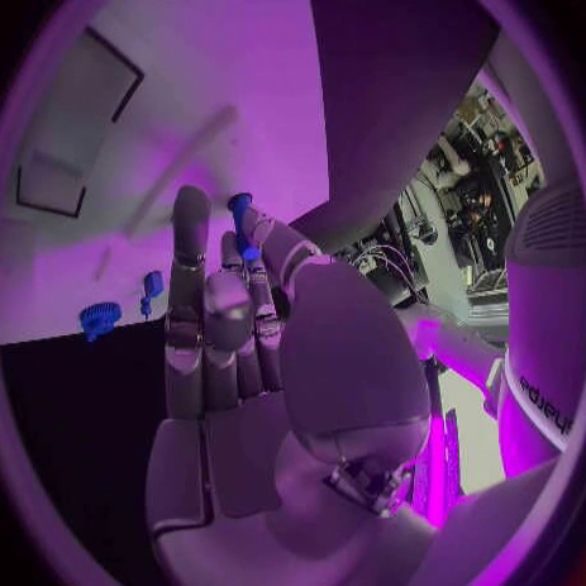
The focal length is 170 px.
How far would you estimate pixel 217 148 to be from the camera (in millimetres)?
80

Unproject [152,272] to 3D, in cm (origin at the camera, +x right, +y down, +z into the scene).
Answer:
(-14.7, -1.7, 14.3)

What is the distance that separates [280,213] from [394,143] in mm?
152

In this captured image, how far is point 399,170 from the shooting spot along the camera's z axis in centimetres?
21.1

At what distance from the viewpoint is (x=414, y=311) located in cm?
41.0

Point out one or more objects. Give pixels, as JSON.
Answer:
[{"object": "peg", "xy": [241, 206]}]

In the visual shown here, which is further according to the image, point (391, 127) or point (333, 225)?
point (333, 225)

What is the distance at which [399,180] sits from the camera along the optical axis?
245 millimetres

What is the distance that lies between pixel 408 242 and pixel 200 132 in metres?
0.658

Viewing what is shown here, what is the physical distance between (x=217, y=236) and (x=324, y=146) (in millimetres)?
123

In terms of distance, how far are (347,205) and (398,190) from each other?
13.8 cm

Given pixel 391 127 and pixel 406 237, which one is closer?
pixel 391 127

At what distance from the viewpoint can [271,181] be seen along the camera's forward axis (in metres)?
0.133

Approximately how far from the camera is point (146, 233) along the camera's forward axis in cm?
10.1

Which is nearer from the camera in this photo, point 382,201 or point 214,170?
point 214,170

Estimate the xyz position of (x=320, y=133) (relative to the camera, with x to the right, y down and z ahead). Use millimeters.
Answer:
(21, -96, 107)

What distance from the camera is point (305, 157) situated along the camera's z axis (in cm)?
12.4

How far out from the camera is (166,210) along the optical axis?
3.77 inches
